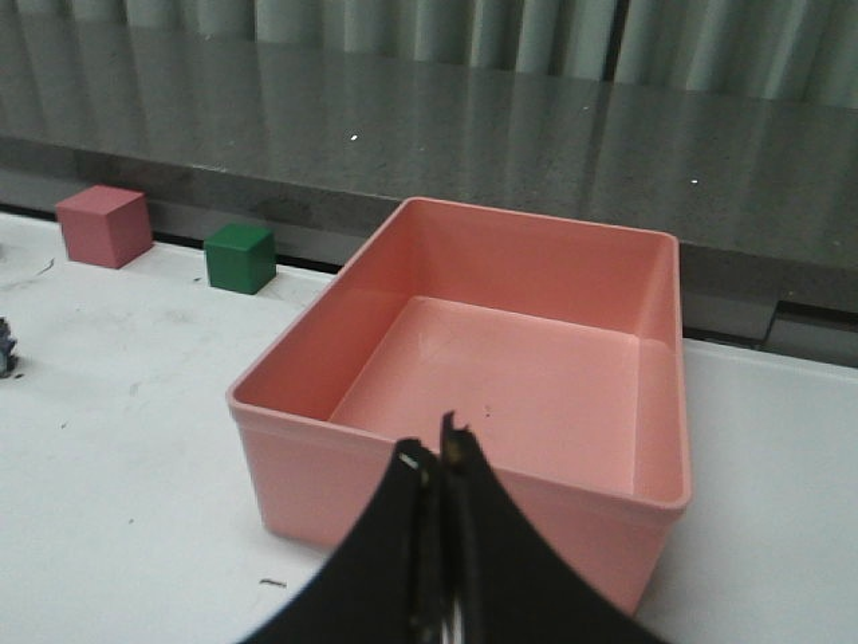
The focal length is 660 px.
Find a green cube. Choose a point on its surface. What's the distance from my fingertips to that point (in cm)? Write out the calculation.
Where the fingertips would meet: at (442, 487), depth ≈ 11.7 cm
Green cube: at (239, 251), depth ≈ 62.1 cm
Ahead = object depth - fingertip depth = 62.1 - 11.7 = 50.4 cm
Right of the fingertips ≈ -17.7 cm
Down from the fingertips ≈ -8.3 cm
Straight-line distance = sqrt(ahead^2 + right^2 + down^2) = sqrt(50.4^2 + (-17.7)^2 + (-8.3)^2) = 54.1 cm
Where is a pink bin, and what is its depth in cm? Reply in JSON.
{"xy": [534, 325], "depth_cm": 60.9}
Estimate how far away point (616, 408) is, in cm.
51.2
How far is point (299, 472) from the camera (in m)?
0.362
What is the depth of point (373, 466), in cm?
34.2
